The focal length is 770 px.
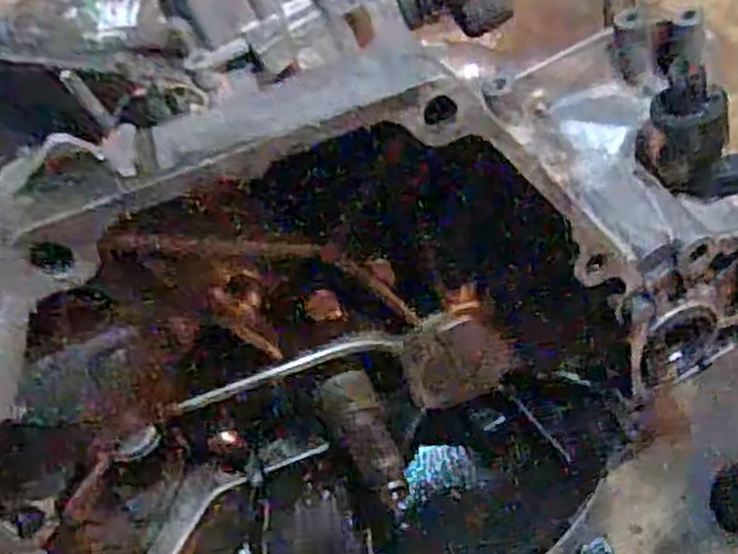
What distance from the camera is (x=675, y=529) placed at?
669 millimetres

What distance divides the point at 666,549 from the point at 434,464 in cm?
26.9

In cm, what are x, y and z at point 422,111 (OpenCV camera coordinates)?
(2.2, -5.7, 29.9)

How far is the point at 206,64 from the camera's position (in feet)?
1.544

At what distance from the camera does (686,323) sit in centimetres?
44.1

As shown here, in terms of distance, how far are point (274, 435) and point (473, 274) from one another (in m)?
0.172

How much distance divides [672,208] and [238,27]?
0.253 metres

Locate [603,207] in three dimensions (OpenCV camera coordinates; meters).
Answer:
(0.131, -0.038, 0.425)

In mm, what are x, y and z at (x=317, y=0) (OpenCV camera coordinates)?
(-21, -146, 479)

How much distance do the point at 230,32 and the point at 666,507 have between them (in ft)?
1.747

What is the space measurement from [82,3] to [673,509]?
838 mm

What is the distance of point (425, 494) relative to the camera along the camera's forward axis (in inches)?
22.60

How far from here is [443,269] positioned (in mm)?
462

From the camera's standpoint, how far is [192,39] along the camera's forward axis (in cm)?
47.8

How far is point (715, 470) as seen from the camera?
687 mm

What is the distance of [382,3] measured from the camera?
0.509 meters

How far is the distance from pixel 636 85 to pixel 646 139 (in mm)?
34

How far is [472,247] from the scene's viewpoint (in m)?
0.459
